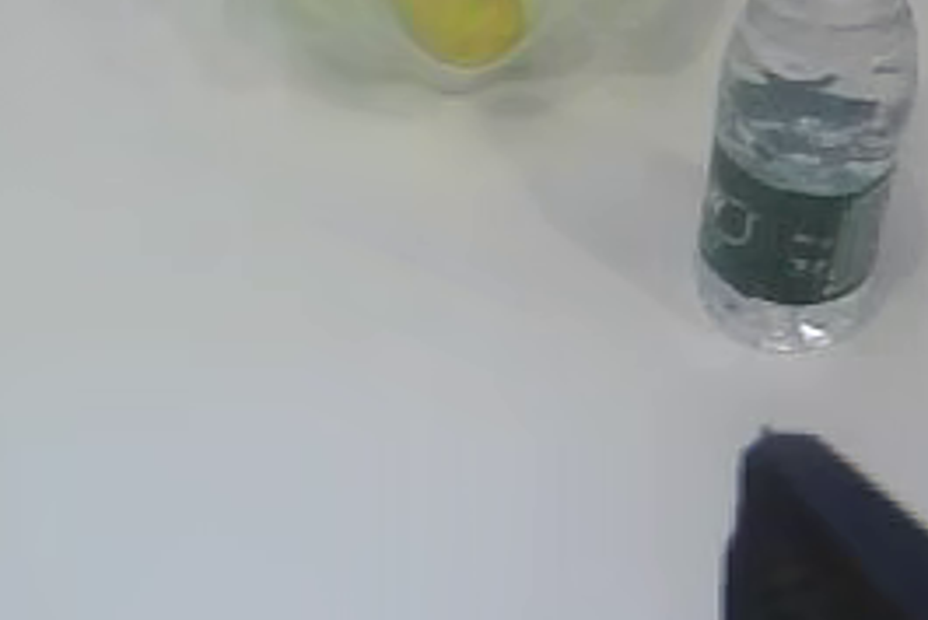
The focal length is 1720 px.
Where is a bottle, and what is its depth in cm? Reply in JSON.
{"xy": [817, 75], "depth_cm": 52.7}
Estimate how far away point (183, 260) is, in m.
0.649
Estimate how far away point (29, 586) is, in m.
0.549
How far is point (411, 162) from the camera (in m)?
0.681
